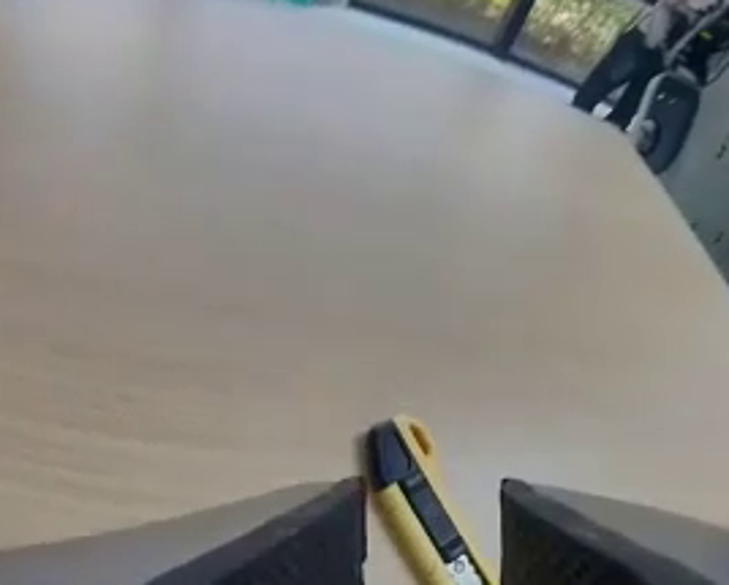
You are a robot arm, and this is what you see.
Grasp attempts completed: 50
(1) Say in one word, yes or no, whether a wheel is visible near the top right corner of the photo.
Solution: Yes
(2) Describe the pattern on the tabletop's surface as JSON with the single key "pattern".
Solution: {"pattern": "wood grain"}
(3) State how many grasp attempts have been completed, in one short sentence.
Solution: 50 grasp attempts have been completed.
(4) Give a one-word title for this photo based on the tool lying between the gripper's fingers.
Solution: Cutter
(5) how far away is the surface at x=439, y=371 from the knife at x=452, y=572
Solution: around 10.8 cm
